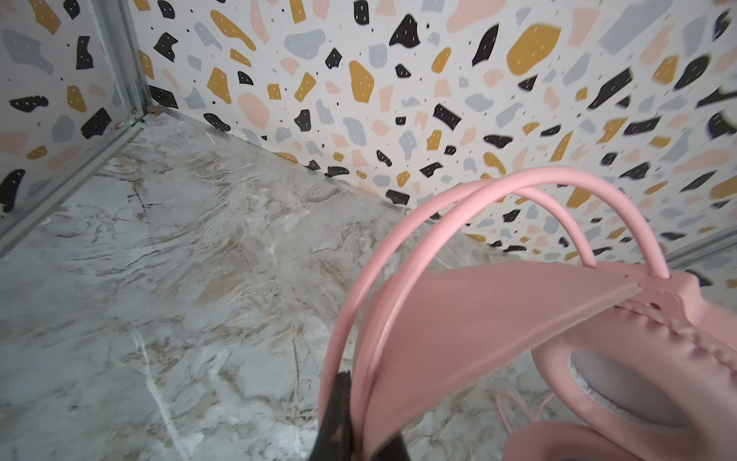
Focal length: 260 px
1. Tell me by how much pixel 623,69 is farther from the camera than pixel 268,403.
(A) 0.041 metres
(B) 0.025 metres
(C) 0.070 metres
(C) 0.070 metres
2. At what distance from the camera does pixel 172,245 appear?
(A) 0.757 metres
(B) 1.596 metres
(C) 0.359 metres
(C) 0.359 metres
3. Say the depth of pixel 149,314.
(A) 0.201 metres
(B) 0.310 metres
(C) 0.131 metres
(B) 0.310 metres
